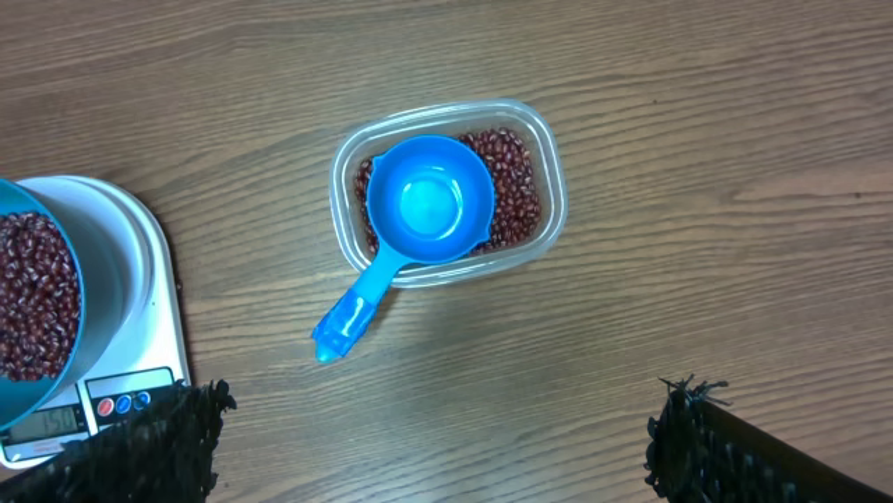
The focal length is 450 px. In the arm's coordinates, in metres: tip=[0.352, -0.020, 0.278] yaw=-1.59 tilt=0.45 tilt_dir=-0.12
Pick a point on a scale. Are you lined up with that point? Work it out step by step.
Scale: pixel (134, 372)
Where the gripper would land: (427, 297)
Error right in the picture ≈ -0.231 m
Error up in the picture ≈ -0.057 m
Picture right, in the arm's axes = (cos(yaw), sin(yaw)) = (cos(-1.59), sin(-1.59)) = (-0.019, -1.000)
Picture up, in the arm's axes = (-sin(yaw), cos(yaw)) = (1.000, -0.019)
Move = error right × picture right + error up × picture up = -0.231 × (-0.019, -1.000) + (-0.057) × (1.000, -0.019) = (-0.053, 0.232) m
New position = tip + move = (0.352, -0.020) + (-0.053, 0.232) = (0.299, 0.212) m
Distance to move = √((-0.053)² + 0.232²) = 0.238 m
Lined up (within 0.02 m)? 0.238 ≥ 0.02, so no
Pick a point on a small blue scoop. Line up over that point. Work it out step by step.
Small blue scoop: pixel (429, 200)
Where the gripper would land: (427, 297)
Error right in the picture ≈ 0.001 m
Error up in the picture ≈ 0.076 m
Picture right, in the arm's axes = (cos(yaw), sin(yaw)) = (cos(-1.59), sin(-1.59)) = (-0.019, -1.000)
Picture up, in the arm's axes = (-sin(yaw), cos(yaw)) = (1.000, -0.019)
Move = error right × picture right + error up × picture up = 0.001 × (-0.019, -1.000) + 0.076 × (1.000, -0.019) = (0.076, -0.002) m
New position = tip + move = (0.352, -0.020) + (0.076, -0.002) = (0.428, -0.022) m
Distance to move = √(0.076² + (-0.002)²) = 0.076 m
Already lined up (within 0.02 m)? 0.076 ≥ 0.02, so no
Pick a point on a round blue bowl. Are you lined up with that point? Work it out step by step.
Round blue bowl: pixel (91, 347)
Where the gripper would land: (427, 297)
Error right in the picture ≈ -0.220 m
Error up in the picture ≈ -0.025 m
Picture right, in the arm's axes = (cos(yaw), sin(yaw)) = (cos(-1.59), sin(-1.59)) = (-0.019, -1.000)
Picture up, in the arm's axes = (-sin(yaw), cos(yaw)) = (1.000, -0.019)
Move = error right × picture right + error up × picture up = -0.220 × (-0.019, -1.000) + (-0.025) × (1.000, -0.019) = (-0.021, 0.220) m
New position = tip + move = (0.352, -0.020) + (-0.021, 0.220) = (0.331, 0.200) m
Distance to move = √((-0.021)² + 0.220²) = 0.221 m
Lined up (within 0.02 m)? 0.221 ≥ 0.02, so no
